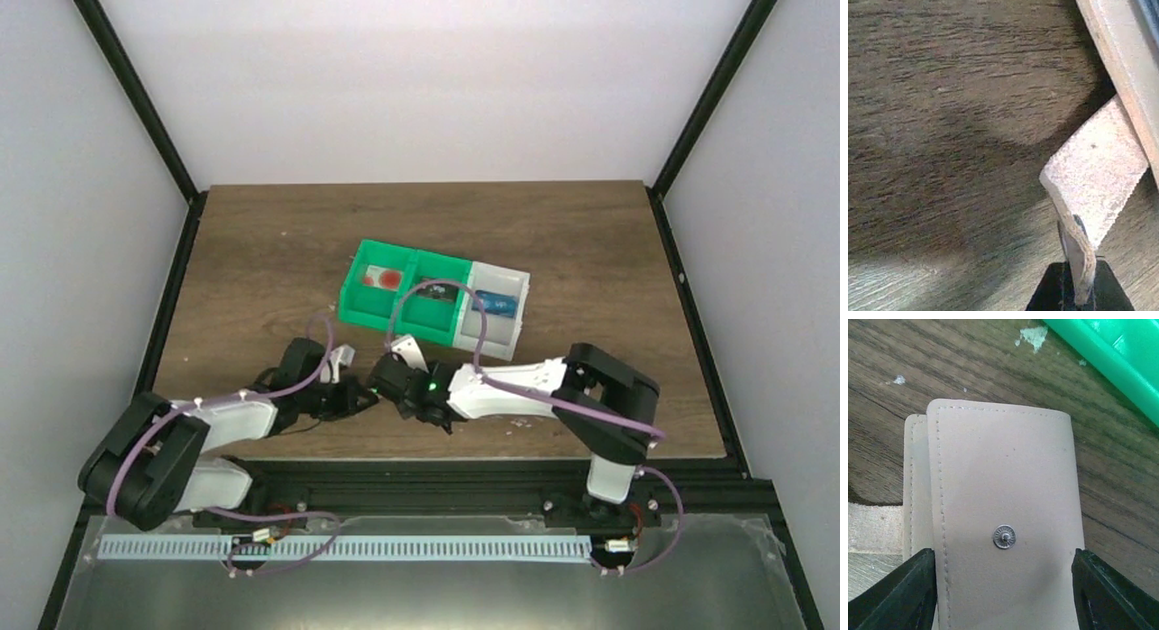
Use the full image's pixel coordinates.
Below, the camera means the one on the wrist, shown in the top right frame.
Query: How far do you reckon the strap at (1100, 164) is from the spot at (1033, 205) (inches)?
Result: 0.8in.
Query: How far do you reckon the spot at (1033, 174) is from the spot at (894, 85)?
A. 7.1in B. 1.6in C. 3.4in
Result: B.
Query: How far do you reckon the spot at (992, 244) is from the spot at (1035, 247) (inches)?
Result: 0.5in.
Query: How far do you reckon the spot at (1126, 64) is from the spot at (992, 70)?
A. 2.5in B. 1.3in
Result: B.
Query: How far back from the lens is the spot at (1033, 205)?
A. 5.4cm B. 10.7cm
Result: B.
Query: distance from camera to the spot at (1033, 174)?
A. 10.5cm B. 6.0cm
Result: A.
